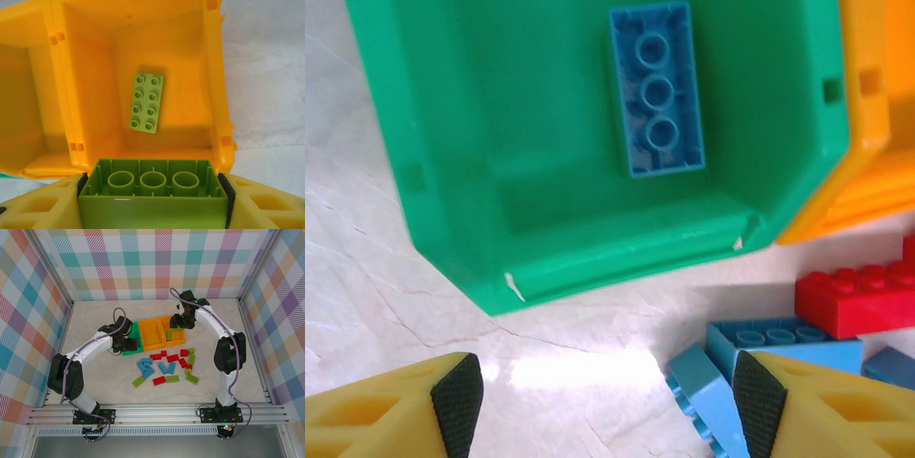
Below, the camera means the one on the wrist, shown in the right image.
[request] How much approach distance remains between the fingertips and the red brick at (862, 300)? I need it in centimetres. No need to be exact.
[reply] 7 centimetres or so.
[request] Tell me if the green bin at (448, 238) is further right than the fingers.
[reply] no
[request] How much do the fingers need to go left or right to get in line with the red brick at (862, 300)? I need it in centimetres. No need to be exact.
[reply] 12 centimetres to the right.
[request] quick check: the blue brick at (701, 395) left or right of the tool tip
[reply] Right, as far as I can tell.
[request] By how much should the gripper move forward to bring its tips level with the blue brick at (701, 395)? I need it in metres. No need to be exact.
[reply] Around 0.05 metres to go.
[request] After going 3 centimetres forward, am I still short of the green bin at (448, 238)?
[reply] no
